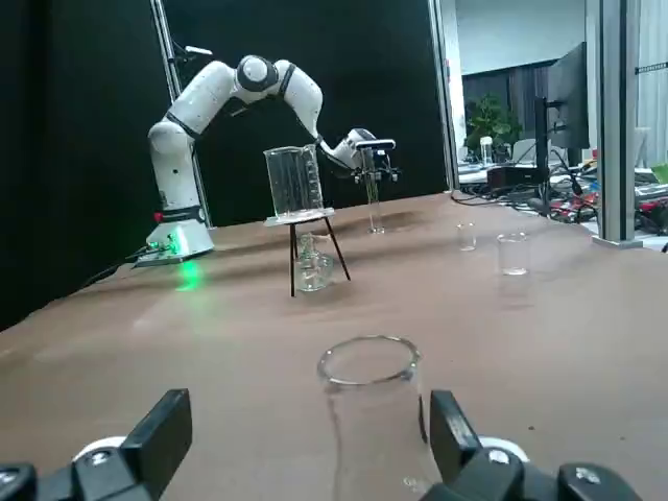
(1) From point (x=630, y=221), how far is the black-legged stand at (x=300, y=218)?
Solution: ~55.4 centimetres
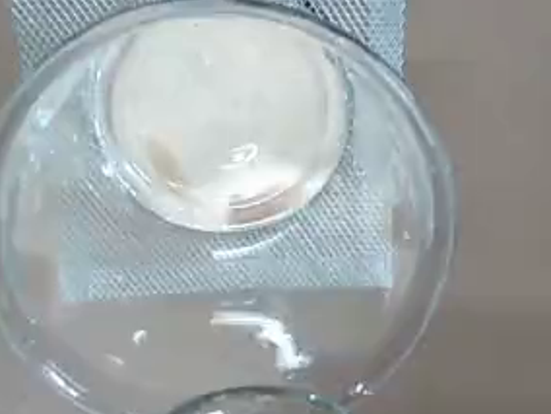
(2) From point (x=328, y=137), how far is point (x=134, y=82)?
Solution: ~6.6 centimetres
